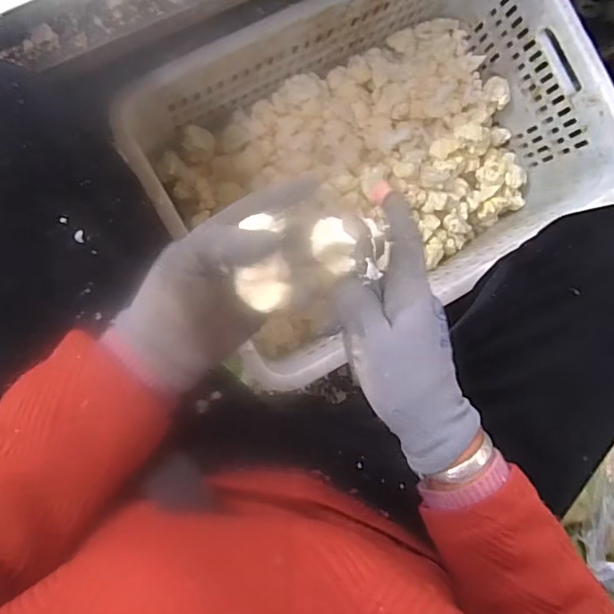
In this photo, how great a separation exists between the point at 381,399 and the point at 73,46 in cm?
36.9

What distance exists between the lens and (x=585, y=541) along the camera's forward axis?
57.2 centimetres

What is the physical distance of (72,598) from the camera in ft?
0.595

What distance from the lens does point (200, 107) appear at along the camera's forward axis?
0.646m

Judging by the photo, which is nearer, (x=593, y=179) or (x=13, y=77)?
(x=13, y=77)

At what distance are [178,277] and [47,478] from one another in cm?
13.3

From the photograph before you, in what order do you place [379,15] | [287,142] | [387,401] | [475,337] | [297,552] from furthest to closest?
[287,142], [379,15], [475,337], [387,401], [297,552]

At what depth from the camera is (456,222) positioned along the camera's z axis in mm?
750

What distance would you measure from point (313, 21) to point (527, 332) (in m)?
0.411

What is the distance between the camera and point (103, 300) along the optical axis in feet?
1.242

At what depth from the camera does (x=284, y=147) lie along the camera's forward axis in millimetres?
721

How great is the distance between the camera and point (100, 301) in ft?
1.237

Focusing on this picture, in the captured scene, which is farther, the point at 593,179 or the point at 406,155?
the point at 406,155

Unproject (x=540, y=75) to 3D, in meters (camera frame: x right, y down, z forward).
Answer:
(0.304, -0.302, 0.679)

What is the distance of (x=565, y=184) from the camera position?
73.2cm

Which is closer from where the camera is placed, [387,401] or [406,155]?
[387,401]

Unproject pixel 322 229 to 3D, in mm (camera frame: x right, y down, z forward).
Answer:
(10, -49, 329)

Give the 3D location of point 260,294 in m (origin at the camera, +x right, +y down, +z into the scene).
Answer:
(-0.030, -0.008, 0.344)

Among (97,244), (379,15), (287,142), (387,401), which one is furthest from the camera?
(287,142)

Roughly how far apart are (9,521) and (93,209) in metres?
0.208

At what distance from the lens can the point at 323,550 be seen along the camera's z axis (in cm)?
20.7

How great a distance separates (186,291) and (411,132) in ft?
1.695

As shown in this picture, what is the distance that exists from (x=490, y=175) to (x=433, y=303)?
529mm
